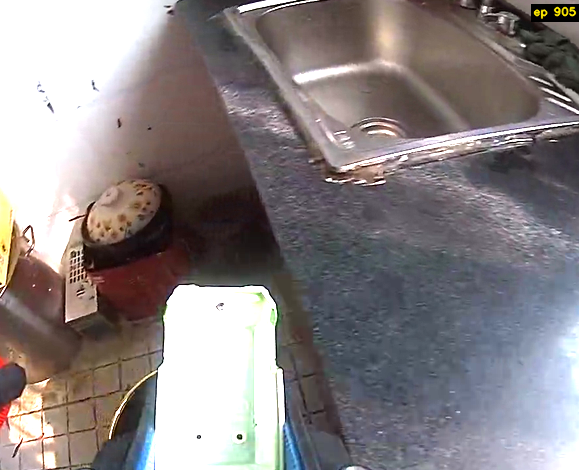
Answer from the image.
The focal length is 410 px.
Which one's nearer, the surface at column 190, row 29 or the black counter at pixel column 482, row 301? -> Comparing the surface at column 190, row 29 with the black counter at pixel column 482, row 301, the nearer to the camera is the black counter at pixel column 482, row 301.
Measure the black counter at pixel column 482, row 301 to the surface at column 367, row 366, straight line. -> The distance separating the black counter at pixel column 482, row 301 and the surface at column 367, row 366 is roughly 10.0 centimeters.
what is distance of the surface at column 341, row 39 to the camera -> From the lens, the surface at column 341, row 39 is about 71.9 centimeters away.
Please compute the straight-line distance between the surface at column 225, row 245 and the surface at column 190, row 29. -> The distance from the surface at column 225, row 245 to the surface at column 190, row 29 is 61.7 centimeters.
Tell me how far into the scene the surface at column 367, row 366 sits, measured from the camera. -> The image puts the surface at column 367, row 366 at a depth of 24.5 centimeters.
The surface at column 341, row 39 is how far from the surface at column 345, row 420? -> The surface at column 341, row 39 lies at a distance from the surface at column 345, row 420 of about 70.4 centimeters.
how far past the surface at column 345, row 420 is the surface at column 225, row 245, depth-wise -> The distance from the camera to the surface at column 225, row 245 minus the distance to the surface at column 345, row 420 comes out to 87.9 centimeters.
